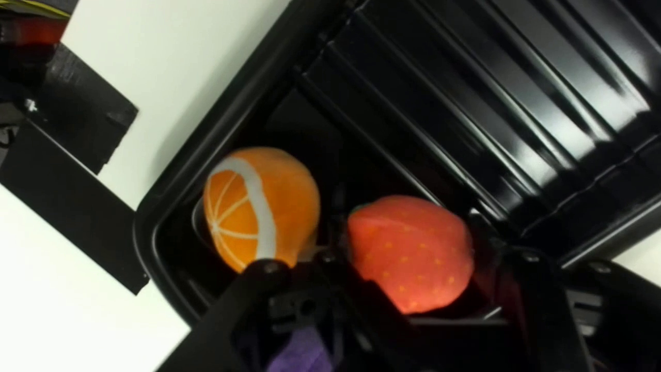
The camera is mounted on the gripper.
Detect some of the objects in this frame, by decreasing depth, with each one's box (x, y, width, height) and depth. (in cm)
1. black plastic tray: [134, 0, 527, 324], 15.5 cm
2. orange fruit plush toy: [348, 196, 126, 118], 14.6 cm
3. orange fruit plush toy: [203, 148, 117, 124], 13.9 cm

